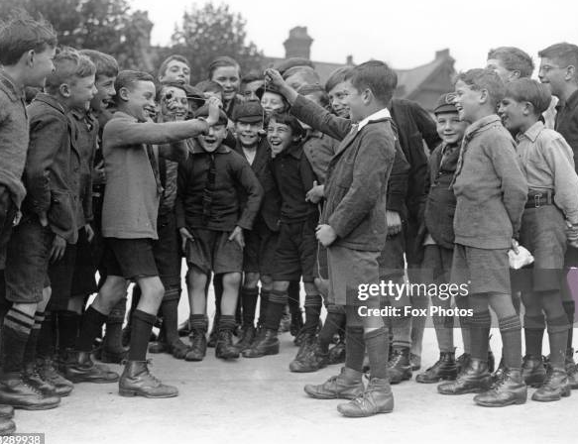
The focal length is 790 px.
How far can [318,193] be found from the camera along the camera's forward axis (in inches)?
229

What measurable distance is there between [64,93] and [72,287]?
1.34 meters

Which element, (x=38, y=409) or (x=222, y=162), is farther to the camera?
(x=222, y=162)

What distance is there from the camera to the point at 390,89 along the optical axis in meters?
4.72

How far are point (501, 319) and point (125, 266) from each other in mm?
2344

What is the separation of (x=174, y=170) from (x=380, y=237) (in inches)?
78.1

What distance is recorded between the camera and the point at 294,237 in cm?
609

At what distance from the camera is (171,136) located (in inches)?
189

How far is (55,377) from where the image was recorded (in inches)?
193

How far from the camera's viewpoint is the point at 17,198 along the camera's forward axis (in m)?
4.14

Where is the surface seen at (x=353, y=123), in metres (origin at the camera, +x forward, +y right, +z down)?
(5.01, 0.41, -0.63)

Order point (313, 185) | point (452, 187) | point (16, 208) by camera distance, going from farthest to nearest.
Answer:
point (313, 185), point (452, 187), point (16, 208)

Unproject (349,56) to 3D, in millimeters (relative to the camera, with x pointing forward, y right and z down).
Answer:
(53505, 4103, -11200)

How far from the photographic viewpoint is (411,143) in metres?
5.77

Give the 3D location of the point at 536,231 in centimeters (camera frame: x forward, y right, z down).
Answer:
(506, 159, 6)

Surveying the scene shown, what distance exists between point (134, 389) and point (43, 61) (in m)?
1.99

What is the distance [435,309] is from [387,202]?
865mm

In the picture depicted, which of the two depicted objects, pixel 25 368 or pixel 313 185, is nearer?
pixel 25 368

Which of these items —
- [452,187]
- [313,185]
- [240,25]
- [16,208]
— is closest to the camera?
[16,208]

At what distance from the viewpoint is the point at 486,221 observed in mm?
4805

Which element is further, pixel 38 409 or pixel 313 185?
pixel 313 185

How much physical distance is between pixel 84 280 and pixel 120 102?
4.06ft

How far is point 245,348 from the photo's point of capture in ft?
20.3
